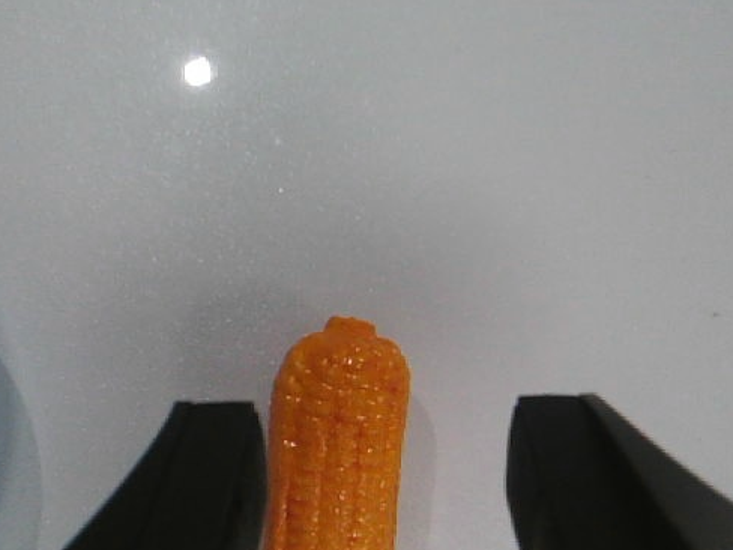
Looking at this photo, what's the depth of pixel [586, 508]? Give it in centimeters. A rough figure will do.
The depth is 9 centimeters.

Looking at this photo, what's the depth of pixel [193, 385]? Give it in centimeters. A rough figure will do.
The depth is 28 centimeters.

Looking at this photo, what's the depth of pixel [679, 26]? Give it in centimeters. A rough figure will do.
The depth is 30 centimeters.

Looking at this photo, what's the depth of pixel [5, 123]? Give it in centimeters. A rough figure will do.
The depth is 30 centimeters.

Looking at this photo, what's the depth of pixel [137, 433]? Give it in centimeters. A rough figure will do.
The depth is 27 centimeters.

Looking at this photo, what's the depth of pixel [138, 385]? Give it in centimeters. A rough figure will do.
The depth is 28 centimeters.

